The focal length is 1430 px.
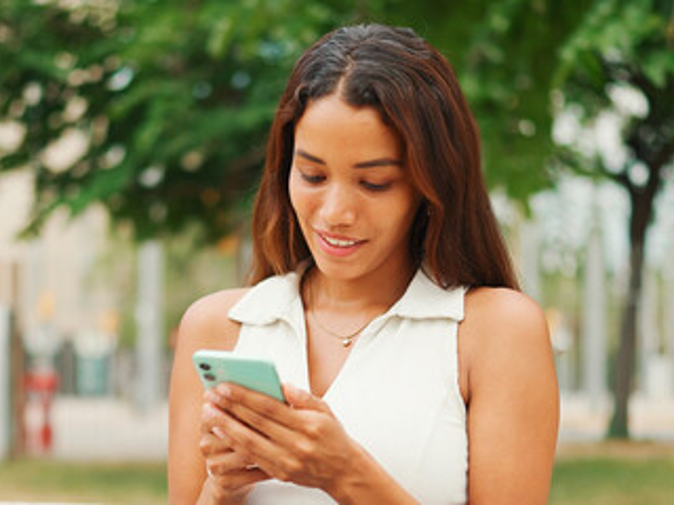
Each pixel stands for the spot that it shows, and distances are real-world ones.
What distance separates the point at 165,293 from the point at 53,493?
16.4 meters

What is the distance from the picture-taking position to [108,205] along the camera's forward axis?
42.8 ft

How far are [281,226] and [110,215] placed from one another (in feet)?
37.7

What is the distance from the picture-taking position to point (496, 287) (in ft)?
6.58

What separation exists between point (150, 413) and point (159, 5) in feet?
26.9

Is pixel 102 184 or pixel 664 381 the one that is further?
pixel 664 381

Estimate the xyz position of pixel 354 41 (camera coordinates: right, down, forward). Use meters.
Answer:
(0.02, -0.29, 1.94)

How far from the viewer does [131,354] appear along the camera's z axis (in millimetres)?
19296

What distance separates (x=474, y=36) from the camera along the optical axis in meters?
5.94

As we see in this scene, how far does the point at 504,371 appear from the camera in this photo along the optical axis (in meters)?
1.88

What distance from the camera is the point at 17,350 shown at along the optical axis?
42.8 feet

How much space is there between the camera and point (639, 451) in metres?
14.2

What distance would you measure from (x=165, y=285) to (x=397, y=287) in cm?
2413

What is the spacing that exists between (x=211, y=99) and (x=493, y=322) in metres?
10.5

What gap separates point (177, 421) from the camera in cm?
201

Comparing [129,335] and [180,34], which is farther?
[129,335]

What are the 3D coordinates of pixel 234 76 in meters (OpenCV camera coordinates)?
(-0.88, -1.51, 12.27)

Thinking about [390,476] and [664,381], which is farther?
[664,381]

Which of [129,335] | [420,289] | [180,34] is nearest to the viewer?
[420,289]

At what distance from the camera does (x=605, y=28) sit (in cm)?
559

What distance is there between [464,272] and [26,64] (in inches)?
412

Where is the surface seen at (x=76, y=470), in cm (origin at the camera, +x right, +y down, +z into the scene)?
(-223, 187, 1225)

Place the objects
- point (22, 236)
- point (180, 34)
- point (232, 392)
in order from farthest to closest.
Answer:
1. point (22, 236)
2. point (180, 34)
3. point (232, 392)
